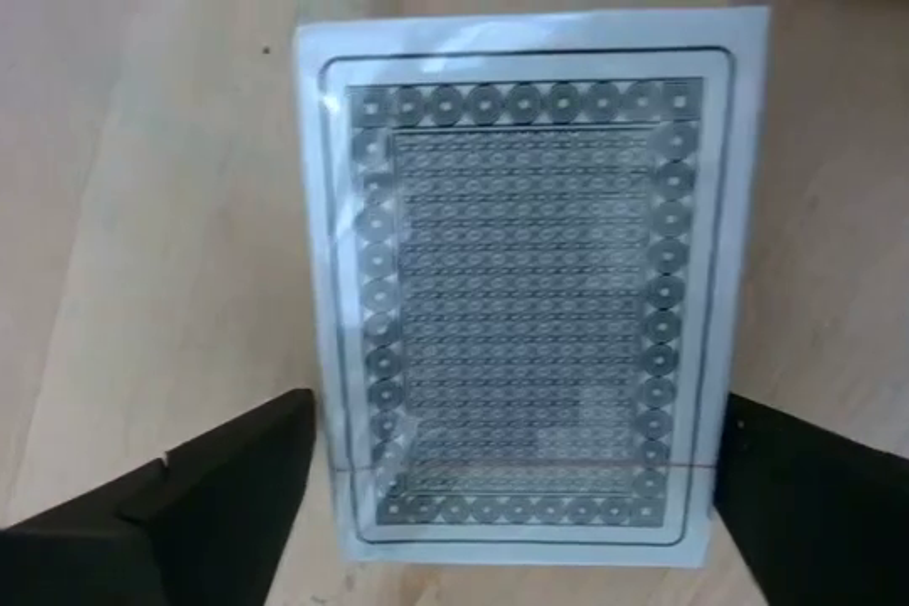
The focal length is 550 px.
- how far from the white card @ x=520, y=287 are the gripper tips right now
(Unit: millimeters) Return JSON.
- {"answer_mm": 35}
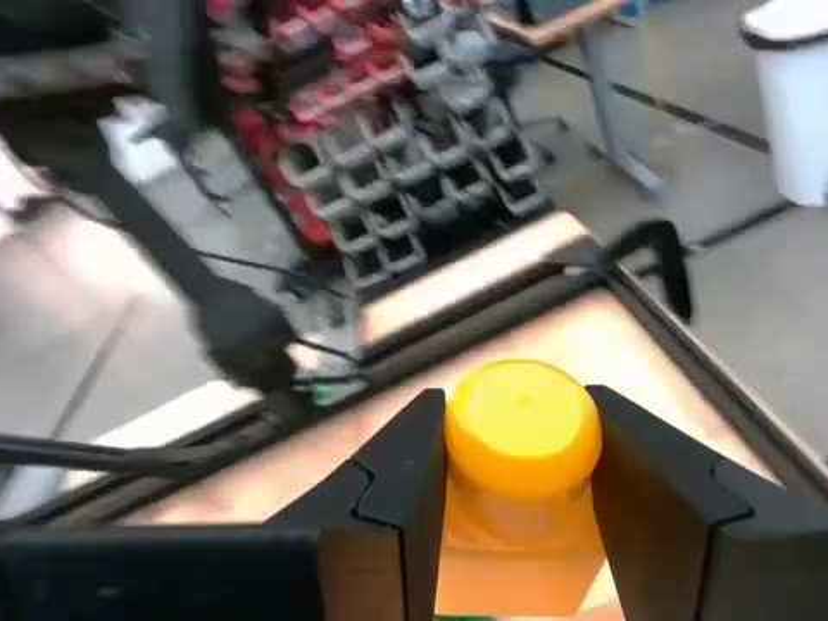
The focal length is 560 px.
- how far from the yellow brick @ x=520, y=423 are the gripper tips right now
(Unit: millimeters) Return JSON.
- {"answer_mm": 24}
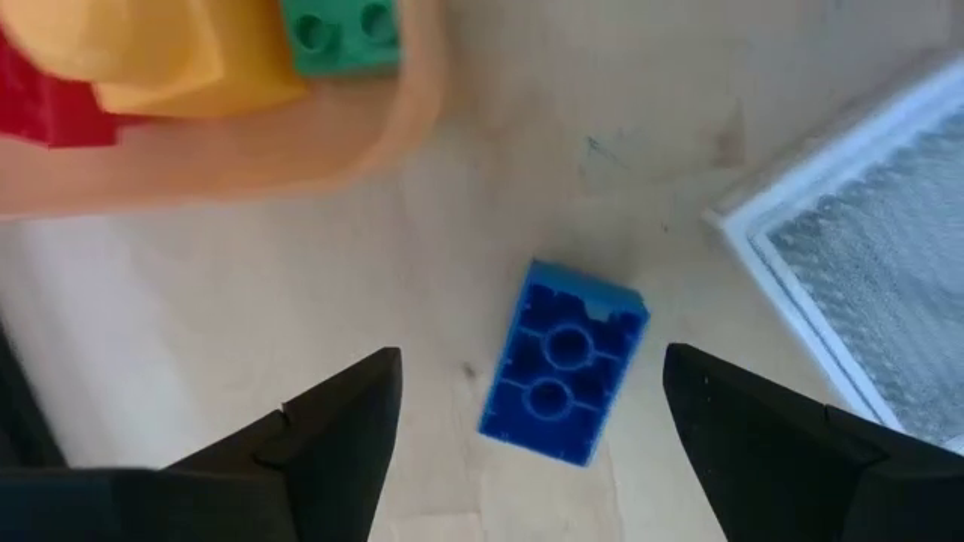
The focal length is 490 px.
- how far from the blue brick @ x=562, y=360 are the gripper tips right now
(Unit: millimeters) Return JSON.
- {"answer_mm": 22}
